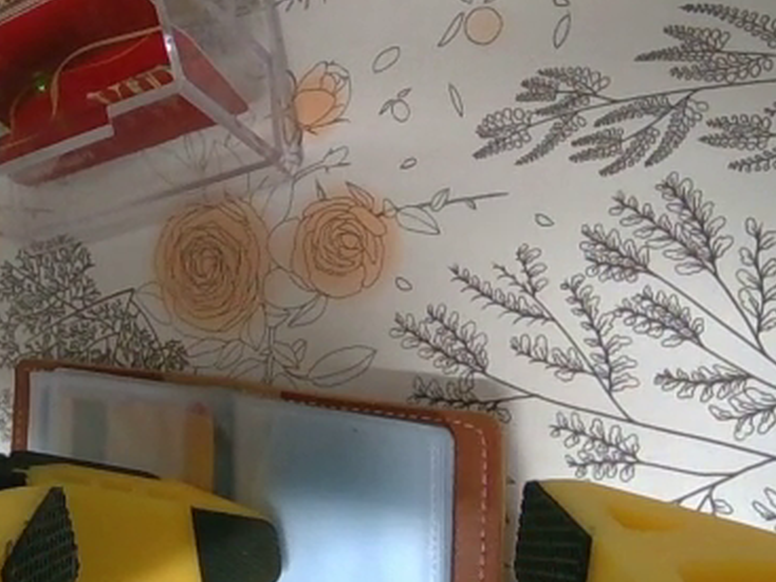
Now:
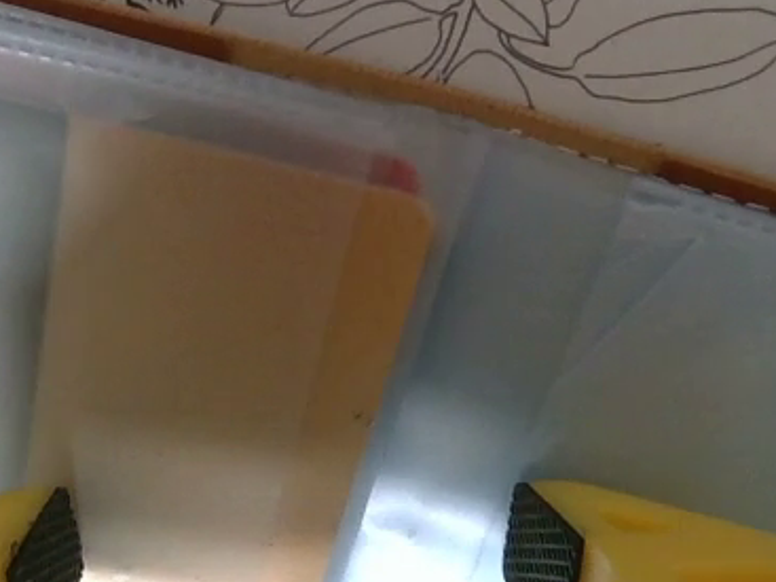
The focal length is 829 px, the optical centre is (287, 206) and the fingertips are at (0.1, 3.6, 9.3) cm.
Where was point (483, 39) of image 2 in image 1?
[278, 369]
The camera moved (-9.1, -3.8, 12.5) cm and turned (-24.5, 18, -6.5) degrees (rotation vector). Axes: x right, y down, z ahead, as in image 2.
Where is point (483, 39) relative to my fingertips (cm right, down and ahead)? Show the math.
In image 1: (278, 369)
Lens distortion: small
With the camera's turn undone = (278, 369) rotated by (24.5, -18, 6.5) degrees = (4, -13)
Disparity in x = 4 − 483 = -479 px
Pixels from centre = 4 − 287 = -283 px
Depth = (focal length × move right − pixels from centre × move ahead) / disparity = (829 × (-9.1) − (-283) × 12.5) / (-479) = (-7543.9 − (-3537.5)) / (-479) = -4006.4 / (-479) = 8.4 cm
Right of the camera = (x − centre x) × depth / focal length = (483 − 287) × 8.4 / 829 = 2.0 cm
Down from the camera = (y − centre y) × depth / focal length = (39 − 206) × 8.4 / 829 = -1.7 cm
Offset = (right, down, depth) − fingertips = (2.0, -1.7, 8.4) − (0.1, 3.6, 9.3) = (1.9, -5.3, -0.9) cm
Is that point where the fingertips would close? no
